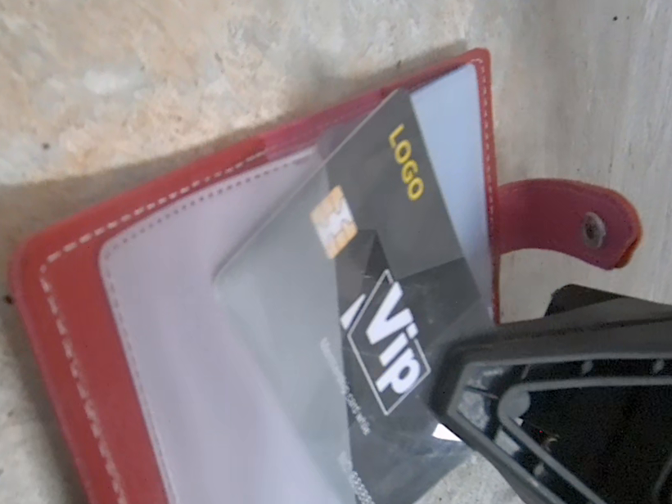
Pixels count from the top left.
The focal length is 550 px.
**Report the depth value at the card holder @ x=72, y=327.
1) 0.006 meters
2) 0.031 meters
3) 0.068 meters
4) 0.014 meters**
3

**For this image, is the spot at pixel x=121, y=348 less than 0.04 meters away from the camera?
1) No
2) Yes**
1

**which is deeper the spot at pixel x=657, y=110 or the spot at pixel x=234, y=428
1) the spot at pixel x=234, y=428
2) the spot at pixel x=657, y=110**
2

